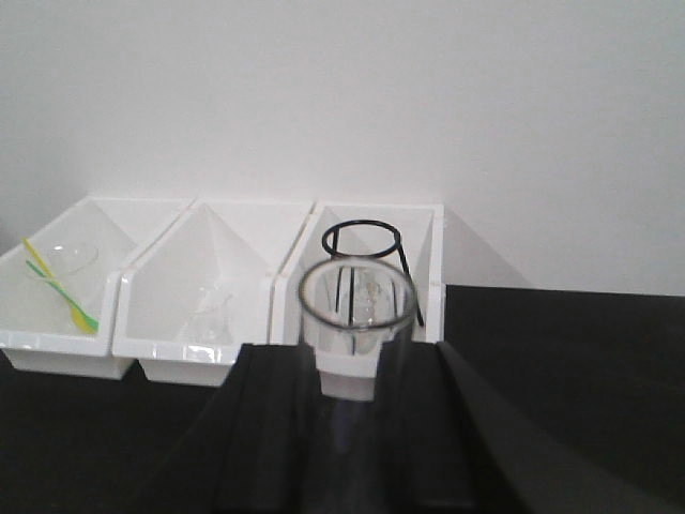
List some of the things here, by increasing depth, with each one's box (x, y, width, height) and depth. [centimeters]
white plastic bin: [0, 197, 191, 182], 53.7 cm
black wire holder: [321, 220, 104, 108], 57.4 cm
yellow plastic utensil: [21, 238, 77, 96], 62.2 cm
white plastic bin: [270, 202, 175, 142], 64.3 cm
white plastic bin: [112, 199, 201, 187], 70.2 cm

